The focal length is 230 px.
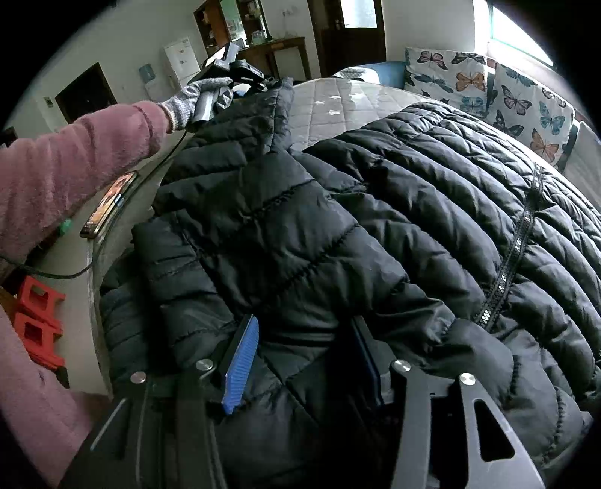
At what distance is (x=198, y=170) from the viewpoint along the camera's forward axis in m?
0.158

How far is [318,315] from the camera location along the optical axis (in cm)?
11.4

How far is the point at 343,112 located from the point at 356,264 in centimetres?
34.2

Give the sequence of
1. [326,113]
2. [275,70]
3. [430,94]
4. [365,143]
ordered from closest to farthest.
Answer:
[365,143] < [326,113] < [430,94] < [275,70]

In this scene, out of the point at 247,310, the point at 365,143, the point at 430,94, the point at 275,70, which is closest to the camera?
the point at 247,310

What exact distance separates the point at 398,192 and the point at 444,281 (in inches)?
2.83

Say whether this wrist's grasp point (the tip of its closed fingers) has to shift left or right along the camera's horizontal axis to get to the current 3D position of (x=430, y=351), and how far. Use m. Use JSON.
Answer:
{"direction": "right", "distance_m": 0.064}

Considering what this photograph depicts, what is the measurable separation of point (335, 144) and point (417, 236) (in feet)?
0.409

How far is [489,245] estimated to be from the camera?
0.120 m

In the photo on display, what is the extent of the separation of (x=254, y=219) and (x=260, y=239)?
0.014m

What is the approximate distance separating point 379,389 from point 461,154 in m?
0.238

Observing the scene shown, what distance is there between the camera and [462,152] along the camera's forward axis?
0.180m

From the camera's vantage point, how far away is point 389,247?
5.18 inches

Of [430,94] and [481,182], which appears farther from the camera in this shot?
[430,94]

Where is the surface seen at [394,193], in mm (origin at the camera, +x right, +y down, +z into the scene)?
(67, -47, 152)

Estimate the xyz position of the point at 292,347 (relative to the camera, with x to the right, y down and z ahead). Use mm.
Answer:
(-5, 46, 115)

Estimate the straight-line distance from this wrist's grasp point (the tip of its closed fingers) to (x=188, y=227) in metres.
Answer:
0.096

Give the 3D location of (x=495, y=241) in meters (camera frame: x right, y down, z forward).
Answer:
(0.144, -0.014, 0.126)

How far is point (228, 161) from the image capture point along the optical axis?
15.9cm

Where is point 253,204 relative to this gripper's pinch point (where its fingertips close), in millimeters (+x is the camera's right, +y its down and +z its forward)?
(-30, -69, 2)

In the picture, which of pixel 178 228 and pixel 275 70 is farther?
pixel 275 70

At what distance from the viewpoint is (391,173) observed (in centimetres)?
16.1

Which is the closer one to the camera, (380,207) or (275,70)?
(380,207)

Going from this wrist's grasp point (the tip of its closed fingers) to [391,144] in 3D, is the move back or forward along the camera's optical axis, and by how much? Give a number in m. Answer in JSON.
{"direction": "forward", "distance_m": 0.062}

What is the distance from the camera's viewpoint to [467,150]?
0.179 m

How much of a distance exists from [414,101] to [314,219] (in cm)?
43.0

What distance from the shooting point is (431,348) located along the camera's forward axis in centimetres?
9.7
